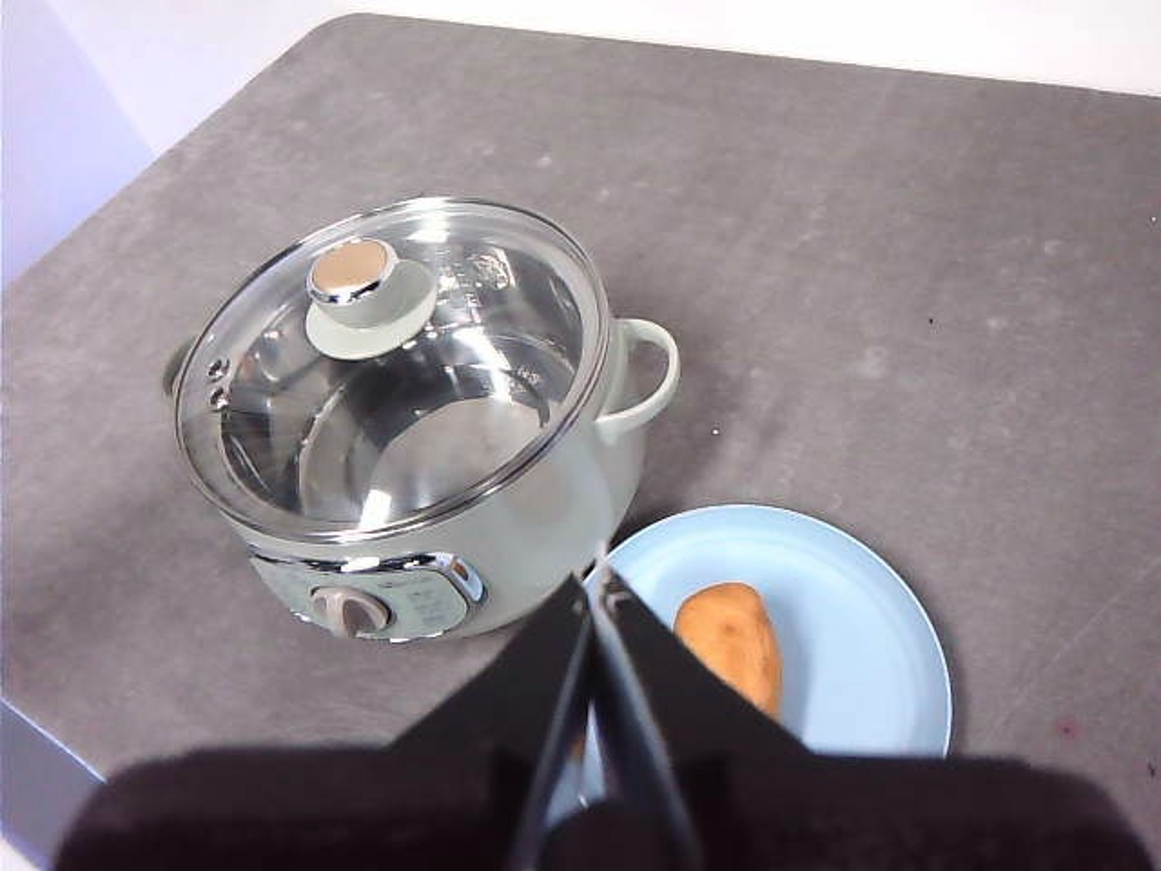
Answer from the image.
Does the lid measure wider than 10 centimetres across? Answer yes or no. Answer: Yes.
Depth reading at the oval brown-orange potato? Round it. Say it as you would aloud. Answer: Forty centimetres.
What distance separates the oval brown-orange potato at x=722, y=625 from the lid at x=392, y=316? Round it. Say it as you would aloud. Answer: Twenty-three centimetres.
